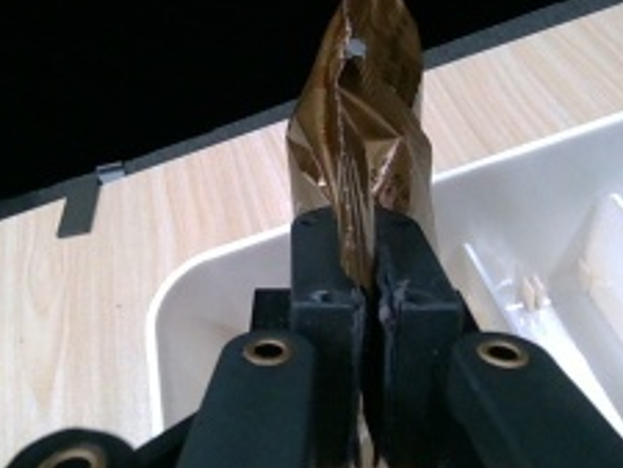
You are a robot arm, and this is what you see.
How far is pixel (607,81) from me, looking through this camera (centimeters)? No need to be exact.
Looks like 35 cm.
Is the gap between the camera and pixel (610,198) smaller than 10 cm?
No.
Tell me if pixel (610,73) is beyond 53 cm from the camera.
No.
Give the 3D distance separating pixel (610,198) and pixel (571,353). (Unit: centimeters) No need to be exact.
7 cm or so.
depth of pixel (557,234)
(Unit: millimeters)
Pixel (557,234) sits about 245 mm away.
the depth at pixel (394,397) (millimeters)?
About 79 mm from the camera.
